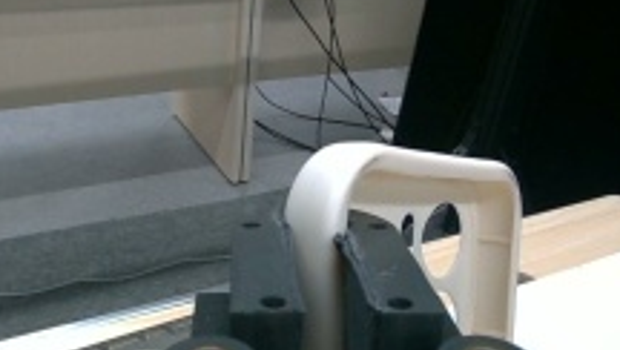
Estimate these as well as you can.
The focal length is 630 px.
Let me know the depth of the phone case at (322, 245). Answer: 10.2 cm.
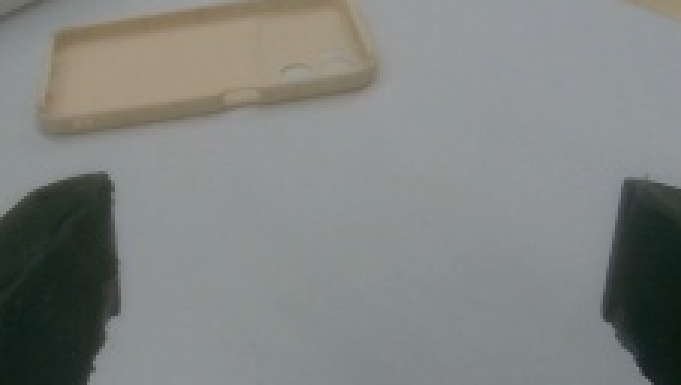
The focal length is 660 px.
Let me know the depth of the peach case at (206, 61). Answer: 33.9 cm.
